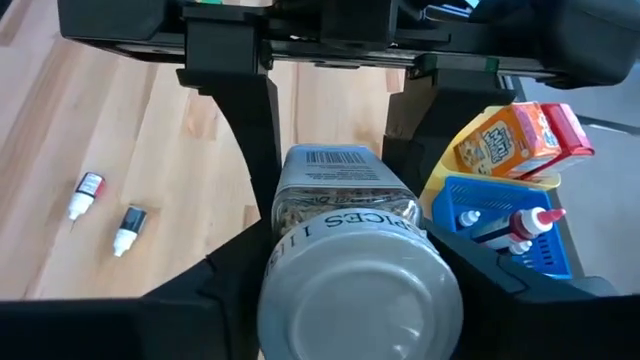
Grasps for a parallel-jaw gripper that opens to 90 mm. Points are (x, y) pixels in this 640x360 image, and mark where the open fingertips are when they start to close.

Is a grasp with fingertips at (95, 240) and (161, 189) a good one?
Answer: No

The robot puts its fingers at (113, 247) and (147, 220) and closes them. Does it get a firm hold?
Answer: No

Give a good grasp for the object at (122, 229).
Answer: [[111, 228], [150, 238]]

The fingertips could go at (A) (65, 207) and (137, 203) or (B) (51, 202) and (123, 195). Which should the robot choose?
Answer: B

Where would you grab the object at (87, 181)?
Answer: [[68, 193], [107, 203]]

